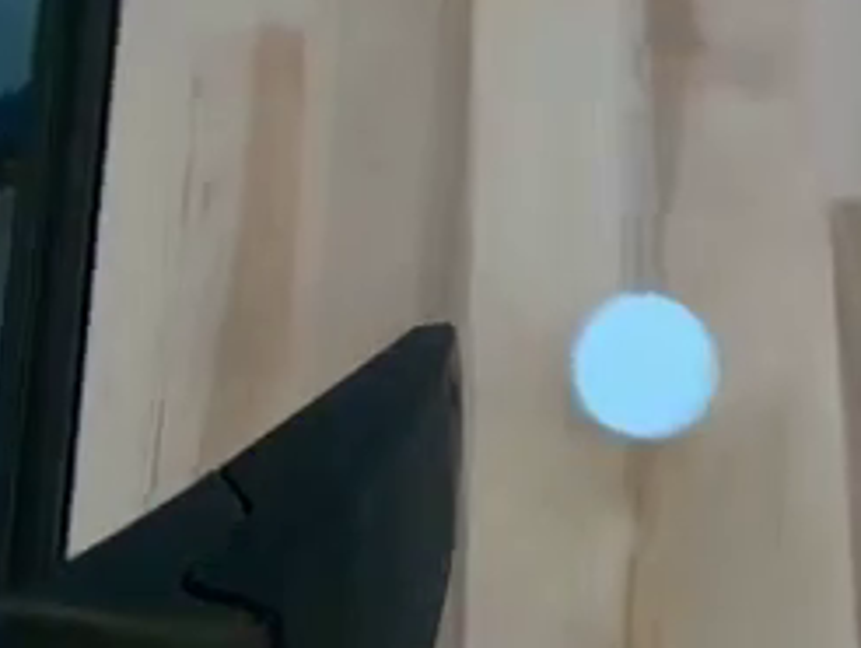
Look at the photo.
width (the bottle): 2.7 cm
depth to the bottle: 21.0 cm
